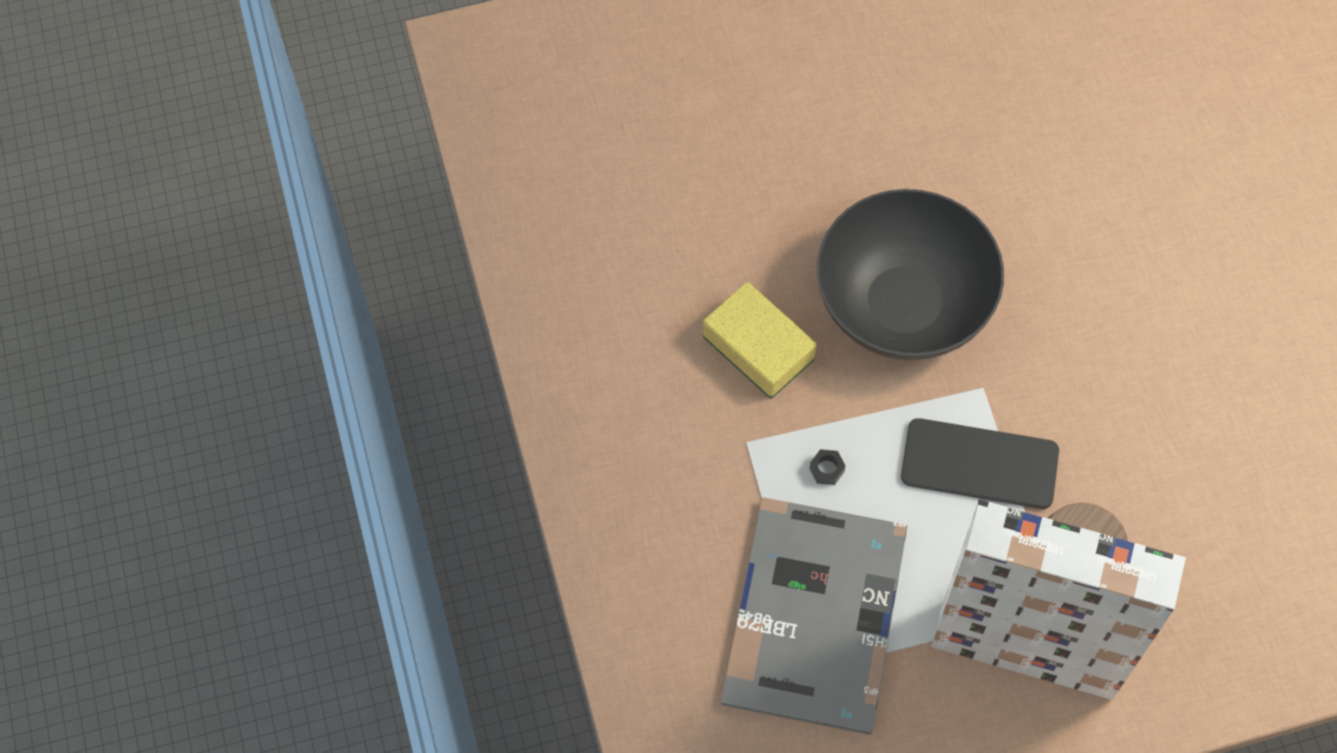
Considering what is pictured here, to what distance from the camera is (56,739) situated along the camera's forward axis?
2.81 metres

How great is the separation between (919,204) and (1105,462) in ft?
1.10

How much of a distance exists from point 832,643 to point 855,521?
132mm

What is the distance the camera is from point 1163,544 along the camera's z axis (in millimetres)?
2111

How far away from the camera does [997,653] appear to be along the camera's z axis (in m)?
2.02

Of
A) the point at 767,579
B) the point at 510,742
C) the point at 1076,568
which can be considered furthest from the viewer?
the point at 510,742

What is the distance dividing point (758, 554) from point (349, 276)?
72.5cm

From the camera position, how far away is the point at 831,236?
2.19m

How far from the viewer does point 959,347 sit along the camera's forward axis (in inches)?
84.17

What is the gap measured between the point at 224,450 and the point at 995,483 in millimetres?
1297

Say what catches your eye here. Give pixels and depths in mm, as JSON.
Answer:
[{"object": "sponge", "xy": [758, 340], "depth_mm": 2165}, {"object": "box", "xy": [1055, 600], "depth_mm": 1846}]

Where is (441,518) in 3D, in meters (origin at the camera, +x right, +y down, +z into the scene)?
(-0.322, 0.201, 2.937)

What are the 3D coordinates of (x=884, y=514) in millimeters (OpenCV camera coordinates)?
(222, 141, 2125)

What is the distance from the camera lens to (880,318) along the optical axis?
2215 mm

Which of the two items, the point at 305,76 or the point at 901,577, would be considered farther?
the point at 305,76

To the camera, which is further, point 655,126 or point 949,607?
point 655,126

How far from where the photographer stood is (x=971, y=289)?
7.250 feet

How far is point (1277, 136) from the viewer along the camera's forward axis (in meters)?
2.31
